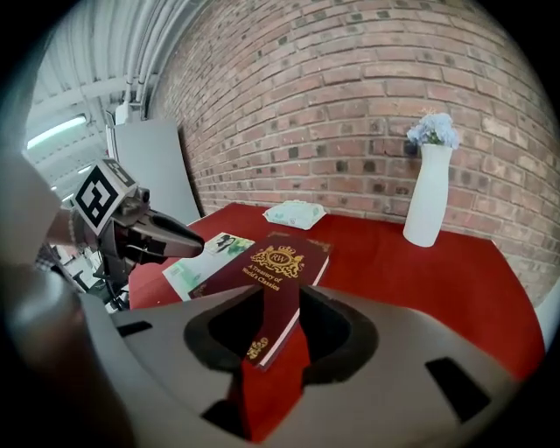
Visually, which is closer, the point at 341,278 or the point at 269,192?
the point at 341,278

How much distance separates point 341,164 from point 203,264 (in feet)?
1.59

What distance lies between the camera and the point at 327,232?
36.2 cm

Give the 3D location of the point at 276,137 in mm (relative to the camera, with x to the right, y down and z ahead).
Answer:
(-11, -329, 463)

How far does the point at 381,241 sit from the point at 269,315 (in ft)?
1.04

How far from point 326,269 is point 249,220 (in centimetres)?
35.5

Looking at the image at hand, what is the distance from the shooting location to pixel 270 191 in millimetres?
596

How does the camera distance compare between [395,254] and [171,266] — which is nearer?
[395,254]

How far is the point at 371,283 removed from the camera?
0.633ft

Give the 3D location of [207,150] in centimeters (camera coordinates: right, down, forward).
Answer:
(-47.0, -47.3, 75.1)

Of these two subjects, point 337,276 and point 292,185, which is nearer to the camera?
point 337,276

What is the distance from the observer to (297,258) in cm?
22.1

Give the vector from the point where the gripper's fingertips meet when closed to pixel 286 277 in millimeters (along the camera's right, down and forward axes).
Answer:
(18, 28, 79)

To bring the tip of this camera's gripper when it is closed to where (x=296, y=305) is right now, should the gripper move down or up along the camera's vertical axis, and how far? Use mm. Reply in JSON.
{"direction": "down", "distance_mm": 48}

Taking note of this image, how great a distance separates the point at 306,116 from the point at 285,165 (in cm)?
19.4

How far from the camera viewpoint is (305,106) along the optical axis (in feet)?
1.15

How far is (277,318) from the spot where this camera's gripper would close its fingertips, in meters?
0.06

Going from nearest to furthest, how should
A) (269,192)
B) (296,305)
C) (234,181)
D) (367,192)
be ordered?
(296,305) < (367,192) < (269,192) < (234,181)

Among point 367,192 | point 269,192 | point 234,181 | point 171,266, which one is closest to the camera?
point 171,266

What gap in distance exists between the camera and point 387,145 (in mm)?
277

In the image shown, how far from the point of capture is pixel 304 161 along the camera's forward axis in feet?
1.47

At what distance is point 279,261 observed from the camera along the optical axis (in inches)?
8.70

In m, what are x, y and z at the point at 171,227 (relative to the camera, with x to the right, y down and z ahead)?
(-0.181, 0.008, 0.186)

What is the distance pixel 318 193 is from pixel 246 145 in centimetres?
40.3

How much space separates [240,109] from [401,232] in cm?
78.0

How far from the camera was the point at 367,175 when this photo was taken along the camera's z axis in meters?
0.35

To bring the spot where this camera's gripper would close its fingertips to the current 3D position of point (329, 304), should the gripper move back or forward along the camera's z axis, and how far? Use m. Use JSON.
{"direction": "back", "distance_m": 0.036}
